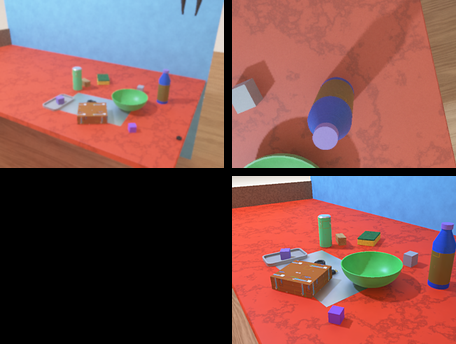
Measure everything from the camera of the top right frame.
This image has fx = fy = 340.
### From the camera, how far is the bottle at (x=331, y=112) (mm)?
432 millimeters

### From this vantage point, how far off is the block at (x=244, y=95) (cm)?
54.7 centimeters

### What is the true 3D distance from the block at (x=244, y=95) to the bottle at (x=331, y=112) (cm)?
18.3 centimeters

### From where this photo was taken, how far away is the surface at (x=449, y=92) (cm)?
126.9 centimeters

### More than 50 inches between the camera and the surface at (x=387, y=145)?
no

